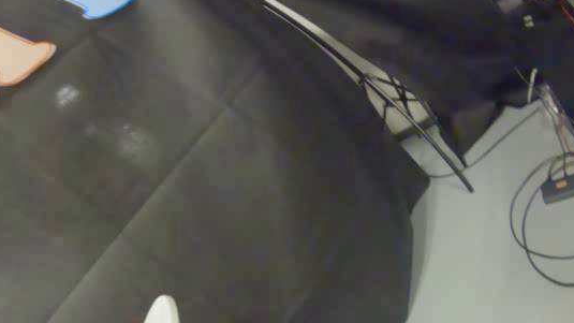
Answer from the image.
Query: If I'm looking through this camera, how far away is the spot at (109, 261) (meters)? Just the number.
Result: 0.537
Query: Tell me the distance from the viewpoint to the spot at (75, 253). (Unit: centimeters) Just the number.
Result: 51.5
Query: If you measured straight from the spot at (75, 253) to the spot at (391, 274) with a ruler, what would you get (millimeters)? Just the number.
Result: 712
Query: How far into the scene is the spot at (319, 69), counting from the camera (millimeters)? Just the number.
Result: 934
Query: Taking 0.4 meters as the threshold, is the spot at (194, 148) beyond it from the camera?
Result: Yep.
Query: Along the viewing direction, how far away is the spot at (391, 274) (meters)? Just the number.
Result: 0.807
